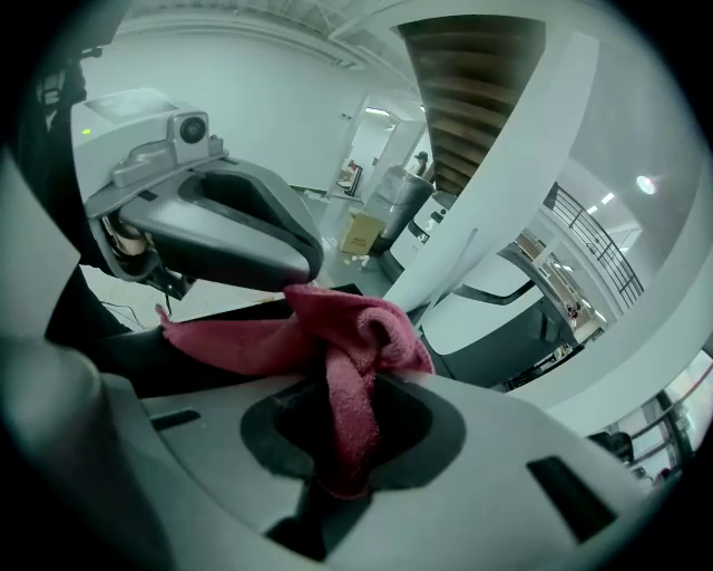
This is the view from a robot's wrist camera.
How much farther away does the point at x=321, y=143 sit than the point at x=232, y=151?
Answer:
0.56 metres
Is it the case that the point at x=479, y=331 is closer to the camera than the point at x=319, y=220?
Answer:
yes
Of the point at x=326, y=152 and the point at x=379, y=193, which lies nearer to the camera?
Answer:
the point at x=379, y=193
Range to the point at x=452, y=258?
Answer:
0.94 metres
